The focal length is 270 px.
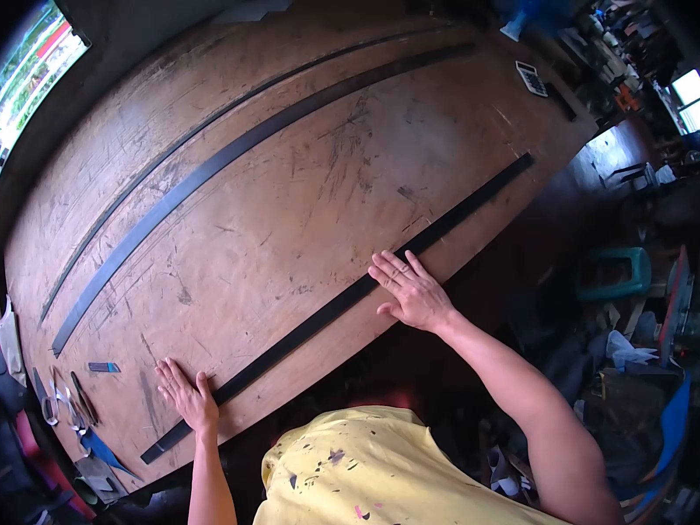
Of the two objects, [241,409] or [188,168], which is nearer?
[241,409]

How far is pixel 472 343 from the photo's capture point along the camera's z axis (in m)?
0.385

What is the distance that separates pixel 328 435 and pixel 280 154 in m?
0.518

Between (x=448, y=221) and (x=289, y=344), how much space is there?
0.400 metres

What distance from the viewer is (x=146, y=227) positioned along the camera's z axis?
0.471 meters

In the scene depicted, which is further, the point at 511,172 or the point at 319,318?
the point at 511,172

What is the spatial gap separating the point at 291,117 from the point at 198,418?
0.655 metres

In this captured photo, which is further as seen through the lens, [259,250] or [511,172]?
[511,172]

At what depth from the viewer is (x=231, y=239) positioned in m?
0.490

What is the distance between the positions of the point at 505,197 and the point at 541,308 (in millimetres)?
1067

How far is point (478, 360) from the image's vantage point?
0.364 metres

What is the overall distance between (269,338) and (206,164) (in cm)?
39.3

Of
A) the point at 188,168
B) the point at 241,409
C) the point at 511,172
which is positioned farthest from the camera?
the point at 511,172

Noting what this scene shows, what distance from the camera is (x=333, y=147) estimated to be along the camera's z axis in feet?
1.727

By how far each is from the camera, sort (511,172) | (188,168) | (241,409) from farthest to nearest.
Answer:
1. (511,172)
2. (188,168)
3. (241,409)

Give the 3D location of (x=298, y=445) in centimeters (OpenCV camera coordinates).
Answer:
(-7.3, 25.3, 30.5)

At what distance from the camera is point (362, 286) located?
0.497 m

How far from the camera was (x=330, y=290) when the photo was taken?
19.45 inches

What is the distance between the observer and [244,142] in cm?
51.2

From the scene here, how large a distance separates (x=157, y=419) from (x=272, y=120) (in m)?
0.728

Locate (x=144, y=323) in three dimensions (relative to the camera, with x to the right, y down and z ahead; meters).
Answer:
(-0.443, 0.124, 0.442)

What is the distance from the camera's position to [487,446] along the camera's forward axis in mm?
842

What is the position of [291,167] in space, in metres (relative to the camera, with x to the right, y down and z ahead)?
(-0.118, -0.193, 0.513)
